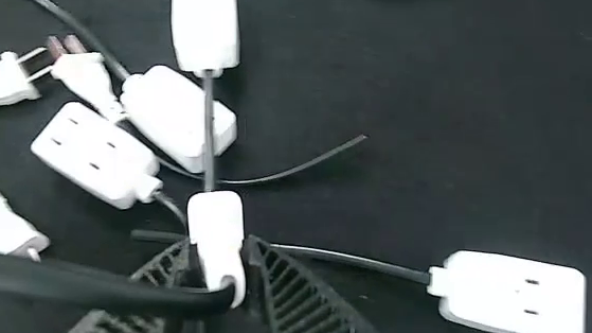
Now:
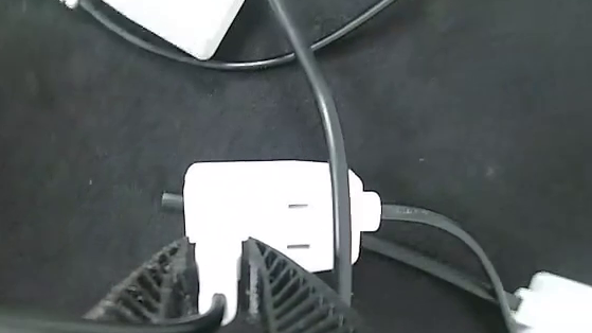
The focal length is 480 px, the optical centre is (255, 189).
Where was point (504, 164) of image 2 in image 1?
[466, 182]
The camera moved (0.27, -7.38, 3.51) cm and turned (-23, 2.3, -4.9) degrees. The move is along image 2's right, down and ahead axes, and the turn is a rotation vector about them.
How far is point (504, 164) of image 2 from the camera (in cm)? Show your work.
Match in image 1: (466, 182)
Lens distortion: small
Corrected for the turn = (466, 182) rotated by (23, -2.3, 4.9) degrees = (468, -1)
Shift in y = -1 - 164 = -165 px
Pixels from centre = -1 - 189 = -190 px
Depth = (focal length × move down - pixels from centre × move ahead) / shift = (480 × (-7.38) - (-190) × 3.51) / (-165) = (-3542.4 - (-666.9)) / (-165) = -2875.5 / (-165) = 17.4 cm
